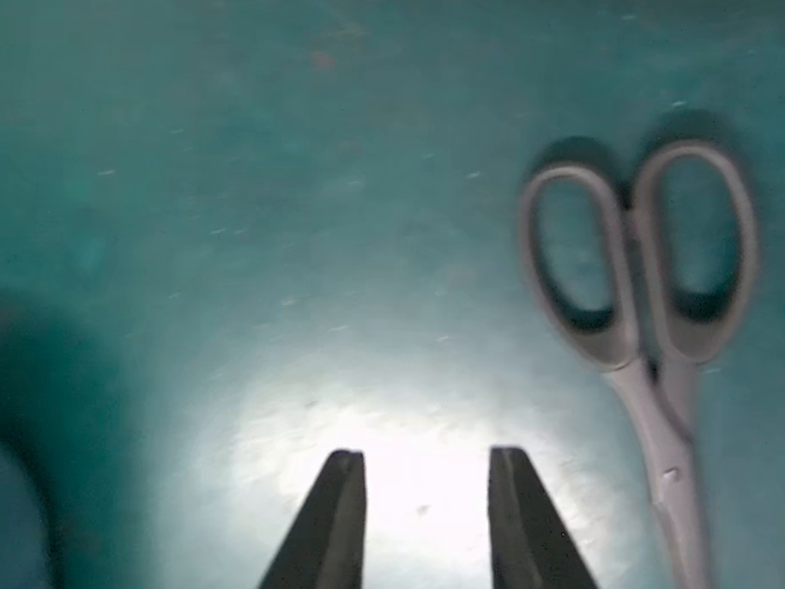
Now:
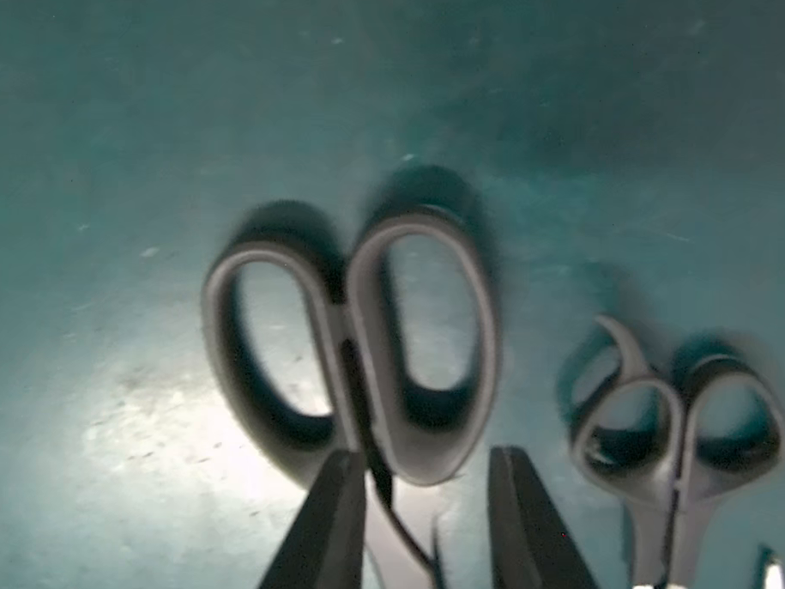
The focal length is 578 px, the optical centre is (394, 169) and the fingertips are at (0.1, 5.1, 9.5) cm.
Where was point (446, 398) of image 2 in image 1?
[706, 299]
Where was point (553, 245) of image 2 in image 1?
out of view
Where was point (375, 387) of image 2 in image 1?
[652, 282]
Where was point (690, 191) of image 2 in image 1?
out of view
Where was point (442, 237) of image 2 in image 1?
[713, 160]
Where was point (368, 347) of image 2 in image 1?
[648, 249]
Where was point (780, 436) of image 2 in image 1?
out of view
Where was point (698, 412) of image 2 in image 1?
out of view
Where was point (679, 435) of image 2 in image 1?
out of view
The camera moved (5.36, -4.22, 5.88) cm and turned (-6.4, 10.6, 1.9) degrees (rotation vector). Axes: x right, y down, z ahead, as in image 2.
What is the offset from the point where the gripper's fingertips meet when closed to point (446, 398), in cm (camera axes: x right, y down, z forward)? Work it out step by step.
Same point in image 1: (706, 299)
Lens distortion: small
With the camera's turn undone = (706, 299) rotated by (6.4, -10.6, -1.9) degrees = (578, 217)
Shift in y = 217 - 398 = -181 px
Pixels from centre = 217 - 169 = 48 px
Depth = (focal length * move down - pixels from centre * move ahead) / shift = (578 * (-4.22) - 48 * 5.88) / (-181) = (-2439.16 - 282.24) / (-181) = -2721.4 / (-181) = 15.0 cm
Right of the camera: about 1.4 cm
Down from the camera: about 5.6 cm
Offset = (right, down, depth) - fingertips = (1.4, 5.6, 15.0) - (0.1, 5.1, 9.5) = (1.3, 0.5, 5.5) cm
If I closed now, would that point be between the fingertips? no
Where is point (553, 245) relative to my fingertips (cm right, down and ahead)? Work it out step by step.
Same point in image 1: out of view, so can't triangulate
Estimated depth: about 14.5 cm
Right of the camera = (x - centre x) * depth / focal length = (553 - 394) * 14.5 / 578 = 4.0 cm
Down from the camera = (y - centre y) * depth / focal length = (245 - 169) * 14.5 / 578 = 1.9 cm
Offset = (right, down, depth) - fingertips = (4.0, 1.9, 14.5) - (0.1, 5.1, 9.5) = (3.9, -3.2, 5.0) cm
If I closed now, would that point be between the fingertips? no
